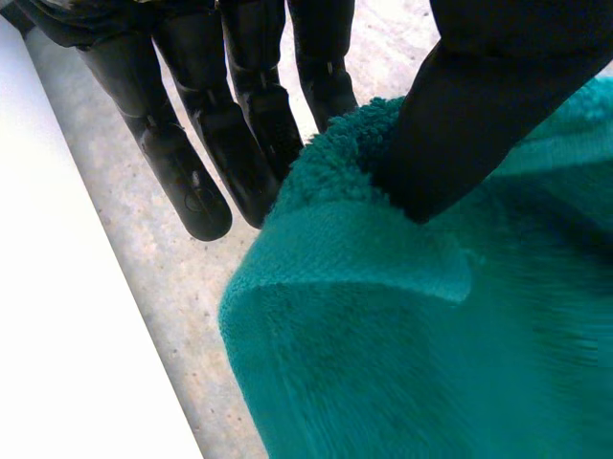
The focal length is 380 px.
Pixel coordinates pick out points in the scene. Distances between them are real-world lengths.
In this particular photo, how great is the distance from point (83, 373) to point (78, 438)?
0.09 m

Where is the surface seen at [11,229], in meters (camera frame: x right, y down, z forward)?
(-0.420, -0.004, 0.530)

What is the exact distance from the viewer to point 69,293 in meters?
0.55

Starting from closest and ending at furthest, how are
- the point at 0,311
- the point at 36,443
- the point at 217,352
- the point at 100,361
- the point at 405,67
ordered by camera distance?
the point at 36,443 → the point at 0,311 → the point at 100,361 → the point at 217,352 → the point at 405,67

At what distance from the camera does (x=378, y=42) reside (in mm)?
738

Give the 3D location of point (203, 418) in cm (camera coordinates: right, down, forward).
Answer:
(-15.9, 28.5, 57.2)

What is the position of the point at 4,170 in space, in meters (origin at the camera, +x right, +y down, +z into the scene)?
(-0.491, -0.101, 0.603)

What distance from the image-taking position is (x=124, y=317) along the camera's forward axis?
0.62 metres

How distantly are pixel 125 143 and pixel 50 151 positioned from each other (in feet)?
0.49

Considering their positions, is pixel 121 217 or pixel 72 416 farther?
pixel 121 217

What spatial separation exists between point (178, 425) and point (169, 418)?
0.059 feet

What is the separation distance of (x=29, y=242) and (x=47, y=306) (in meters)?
0.12

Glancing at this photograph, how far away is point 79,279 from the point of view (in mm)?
588

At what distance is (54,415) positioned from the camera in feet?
1.32

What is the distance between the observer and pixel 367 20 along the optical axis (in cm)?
76.0

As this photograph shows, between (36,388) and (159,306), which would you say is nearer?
(36,388)

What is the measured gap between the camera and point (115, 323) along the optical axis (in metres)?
0.59

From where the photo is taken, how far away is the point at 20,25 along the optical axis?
1094mm

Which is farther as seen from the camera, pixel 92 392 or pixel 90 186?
pixel 90 186

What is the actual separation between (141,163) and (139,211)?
0.12 m

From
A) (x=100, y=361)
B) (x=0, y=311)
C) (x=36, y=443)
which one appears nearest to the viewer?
(x=36, y=443)

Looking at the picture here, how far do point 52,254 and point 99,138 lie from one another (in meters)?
0.40

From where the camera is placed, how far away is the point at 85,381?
1.531 feet
